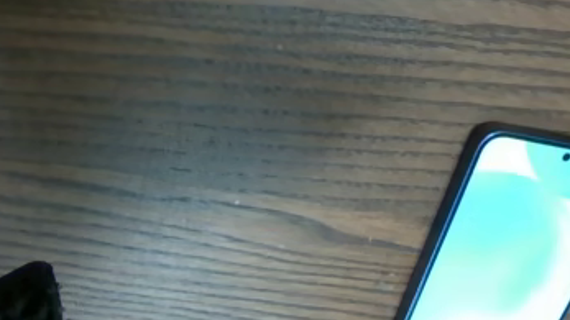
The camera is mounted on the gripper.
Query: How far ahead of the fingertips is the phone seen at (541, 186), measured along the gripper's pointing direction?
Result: 0.099 m
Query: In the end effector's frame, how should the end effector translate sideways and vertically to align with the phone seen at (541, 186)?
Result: 0.085 m right, then 0.046 m down
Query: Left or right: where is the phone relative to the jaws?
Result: right
